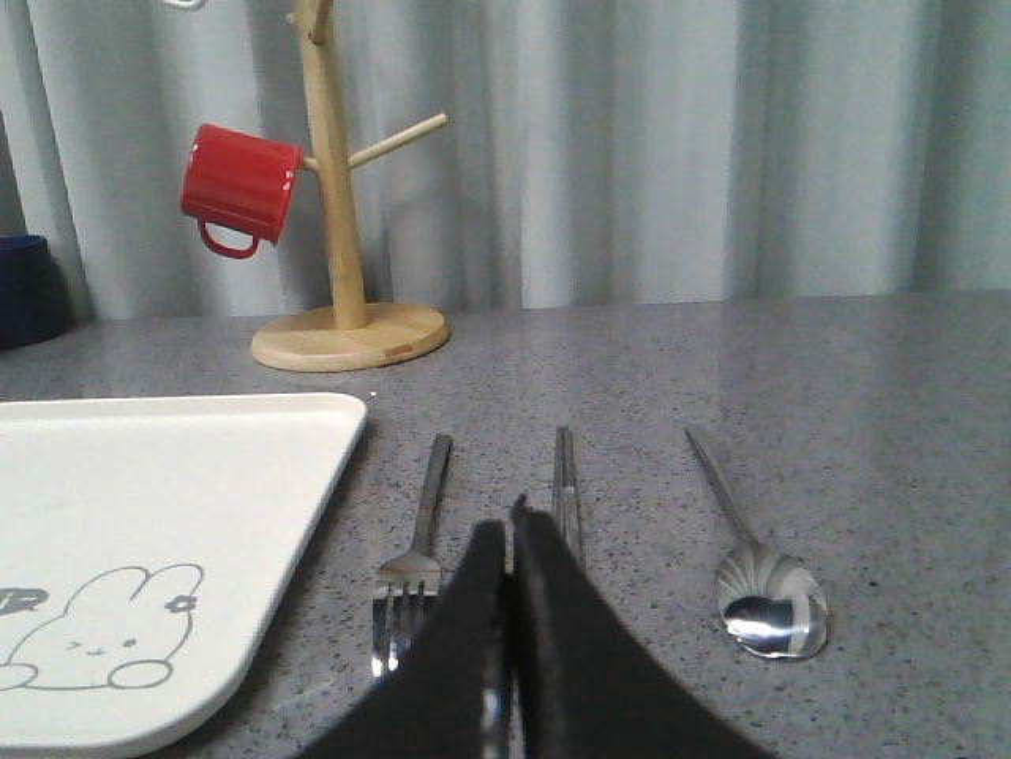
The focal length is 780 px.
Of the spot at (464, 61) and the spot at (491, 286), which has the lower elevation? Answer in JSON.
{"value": "spot at (491, 286)"}
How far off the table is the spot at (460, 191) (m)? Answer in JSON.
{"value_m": 0.100}
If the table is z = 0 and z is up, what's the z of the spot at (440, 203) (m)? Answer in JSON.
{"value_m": 0.091}
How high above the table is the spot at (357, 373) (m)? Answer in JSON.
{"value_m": 0.000}
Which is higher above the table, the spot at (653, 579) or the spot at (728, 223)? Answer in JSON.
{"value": "spot at (728, 223)"}
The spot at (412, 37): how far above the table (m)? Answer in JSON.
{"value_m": 0.220}
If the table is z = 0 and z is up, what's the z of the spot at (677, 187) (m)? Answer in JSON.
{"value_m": 0.096}
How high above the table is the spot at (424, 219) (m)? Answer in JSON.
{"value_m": 0.079}
